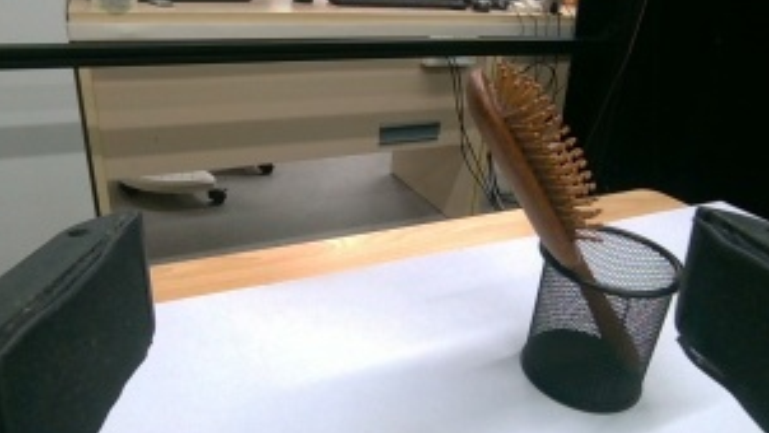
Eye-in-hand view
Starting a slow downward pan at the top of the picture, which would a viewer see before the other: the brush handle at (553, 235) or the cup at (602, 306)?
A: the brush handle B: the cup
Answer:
A
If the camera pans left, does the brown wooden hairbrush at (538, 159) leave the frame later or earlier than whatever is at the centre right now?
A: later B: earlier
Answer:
B
